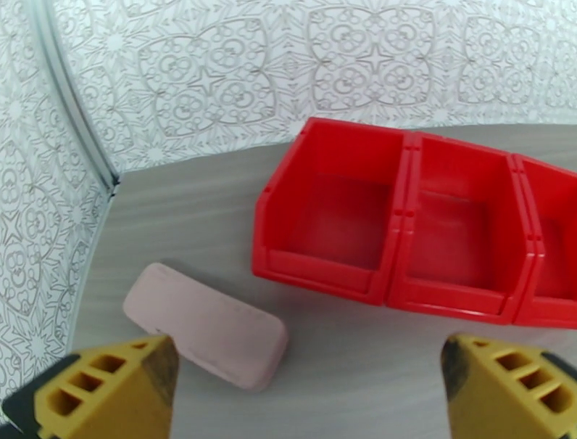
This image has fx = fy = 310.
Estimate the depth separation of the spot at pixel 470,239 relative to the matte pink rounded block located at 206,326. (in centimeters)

approximately 4.7 centimeters

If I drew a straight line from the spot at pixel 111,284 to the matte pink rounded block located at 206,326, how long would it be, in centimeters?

approximately 16.3 centimeters

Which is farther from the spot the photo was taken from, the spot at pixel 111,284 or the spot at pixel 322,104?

the spot at pixel 322,104

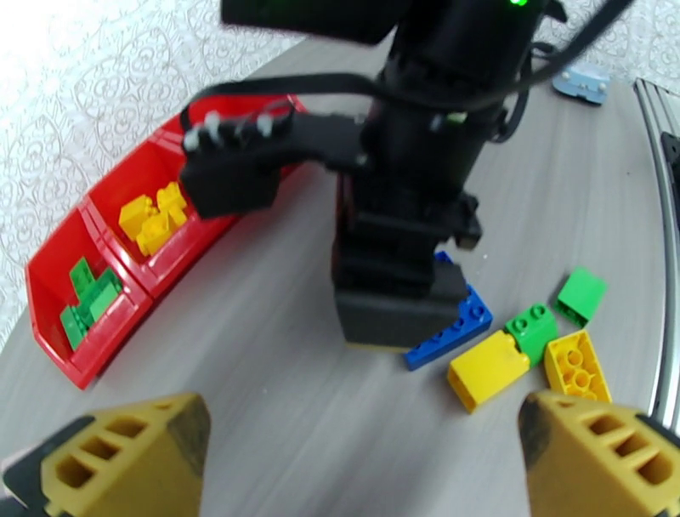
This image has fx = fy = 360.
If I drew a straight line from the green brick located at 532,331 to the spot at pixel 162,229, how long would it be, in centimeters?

approximately 32.4 centimeters

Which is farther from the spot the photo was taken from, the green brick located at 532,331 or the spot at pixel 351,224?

the green brick located at 532,331

